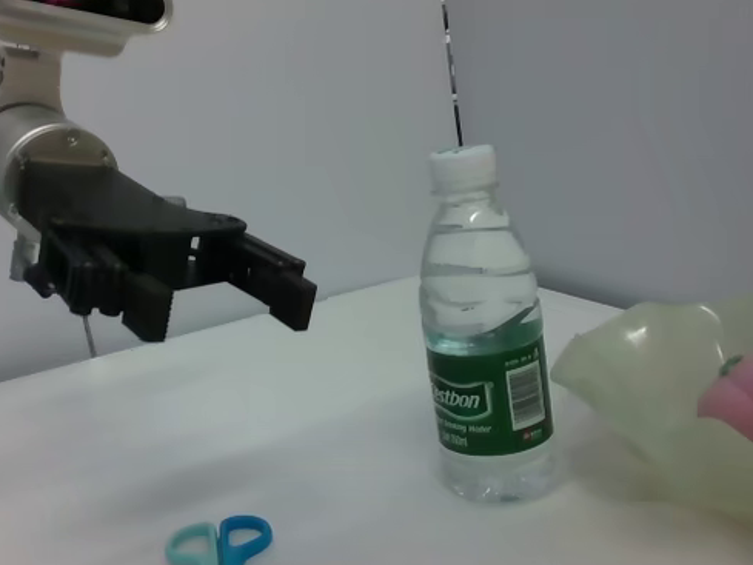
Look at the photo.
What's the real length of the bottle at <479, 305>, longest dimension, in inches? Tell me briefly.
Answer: At its longest, the bottle at <479, 305> measures roughly 7 inches.
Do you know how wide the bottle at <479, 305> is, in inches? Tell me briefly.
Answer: The real width of the bottle at <479, 305> is roughly 2 inches.
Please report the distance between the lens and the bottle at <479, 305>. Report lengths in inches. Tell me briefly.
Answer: The camera is separated from the bottle at <479, 305> by 18 inches.
